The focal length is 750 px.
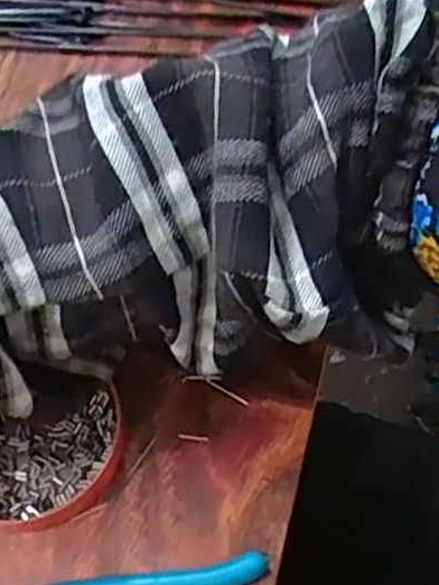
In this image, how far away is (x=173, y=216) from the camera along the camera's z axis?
0.226 meters

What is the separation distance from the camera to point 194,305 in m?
0.244

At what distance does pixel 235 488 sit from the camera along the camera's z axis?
0.304m

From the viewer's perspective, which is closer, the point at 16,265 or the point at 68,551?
the point at 16,265

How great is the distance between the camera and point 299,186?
0.698ft

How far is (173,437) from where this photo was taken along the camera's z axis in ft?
1.027

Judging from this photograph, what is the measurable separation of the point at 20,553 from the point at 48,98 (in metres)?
0.174

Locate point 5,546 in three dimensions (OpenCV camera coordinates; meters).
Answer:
(-0.086, 0.101, 0.295)

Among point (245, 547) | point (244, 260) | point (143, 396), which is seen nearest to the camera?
point (244, 260)

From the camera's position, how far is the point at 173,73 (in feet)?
0.715

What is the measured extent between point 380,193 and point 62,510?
17.6cm

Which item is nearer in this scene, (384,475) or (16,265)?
(16,265)

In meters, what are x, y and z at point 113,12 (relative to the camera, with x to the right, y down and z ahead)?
(-0.061, -0.159, 0.440)

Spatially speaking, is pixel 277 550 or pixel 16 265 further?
pixel 277 550

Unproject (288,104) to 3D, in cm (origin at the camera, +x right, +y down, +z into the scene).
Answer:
(2.0, -5.4, 22.0)

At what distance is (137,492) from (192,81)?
16.8cm

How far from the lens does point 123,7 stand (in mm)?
442

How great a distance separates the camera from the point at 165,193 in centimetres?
22.4

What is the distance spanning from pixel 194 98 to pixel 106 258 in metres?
0.052

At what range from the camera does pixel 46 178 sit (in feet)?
0.741

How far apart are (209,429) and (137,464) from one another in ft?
0.110

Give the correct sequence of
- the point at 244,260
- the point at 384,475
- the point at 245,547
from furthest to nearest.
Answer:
the point at 384,475, the point at 245,547, the point at 244,260

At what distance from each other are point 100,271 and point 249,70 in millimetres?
73
